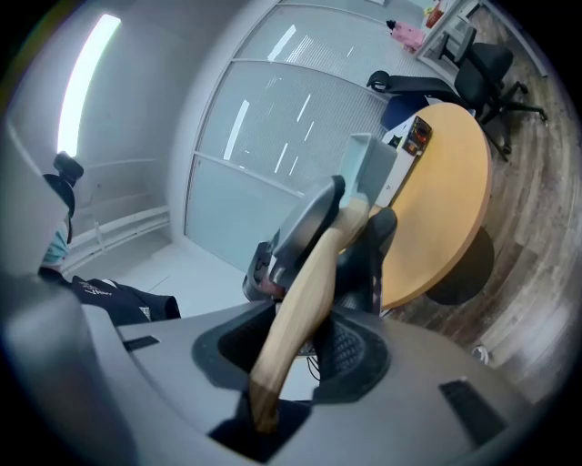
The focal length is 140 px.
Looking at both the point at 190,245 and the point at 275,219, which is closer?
the point at 275,219

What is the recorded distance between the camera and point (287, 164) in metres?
1.072

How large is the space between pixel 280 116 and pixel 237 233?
3.819ft

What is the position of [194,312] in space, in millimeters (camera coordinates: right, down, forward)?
(-964, 797, 1079)

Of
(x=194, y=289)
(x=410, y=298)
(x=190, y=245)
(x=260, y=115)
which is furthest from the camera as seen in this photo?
(x=190, y=245)

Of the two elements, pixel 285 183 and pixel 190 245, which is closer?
pixel 285 183

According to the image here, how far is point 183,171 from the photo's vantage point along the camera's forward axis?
4.174 feet

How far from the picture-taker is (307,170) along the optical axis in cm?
106.0

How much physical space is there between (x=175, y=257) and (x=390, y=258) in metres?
2.138

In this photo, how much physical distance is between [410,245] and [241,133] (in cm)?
141.3

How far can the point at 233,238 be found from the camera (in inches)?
55.49

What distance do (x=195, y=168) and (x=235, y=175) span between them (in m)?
0.550

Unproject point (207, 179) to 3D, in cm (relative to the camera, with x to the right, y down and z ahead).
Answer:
(-87.1, -54.6, 125.2)

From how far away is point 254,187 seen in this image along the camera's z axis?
1.188 m

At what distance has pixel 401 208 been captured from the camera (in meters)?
0.341

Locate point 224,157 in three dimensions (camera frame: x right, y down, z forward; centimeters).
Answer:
(-64.3, -71.8, 114.3)

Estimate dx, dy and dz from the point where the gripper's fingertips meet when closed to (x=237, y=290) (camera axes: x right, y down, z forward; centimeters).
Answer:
(-57.1, 57.8, 125.3)

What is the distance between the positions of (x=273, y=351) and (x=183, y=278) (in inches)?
71.05

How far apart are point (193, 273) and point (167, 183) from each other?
3.933 ft

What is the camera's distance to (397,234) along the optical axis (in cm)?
31.7

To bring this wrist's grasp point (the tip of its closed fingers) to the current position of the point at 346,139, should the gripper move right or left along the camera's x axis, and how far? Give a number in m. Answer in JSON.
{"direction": "right", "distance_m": 0.438}

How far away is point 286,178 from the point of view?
43.81 inches

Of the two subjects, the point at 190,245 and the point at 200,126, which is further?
the point at 190,245

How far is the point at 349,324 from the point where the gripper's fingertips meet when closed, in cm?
5.8

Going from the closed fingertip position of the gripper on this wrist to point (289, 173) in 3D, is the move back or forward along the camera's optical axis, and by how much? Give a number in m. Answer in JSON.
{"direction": "forward", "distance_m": 0.989}

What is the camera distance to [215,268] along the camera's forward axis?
1492mm

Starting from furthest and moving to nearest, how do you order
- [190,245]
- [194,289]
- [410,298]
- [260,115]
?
[190,245], [194,289], [260,115], [410,298]
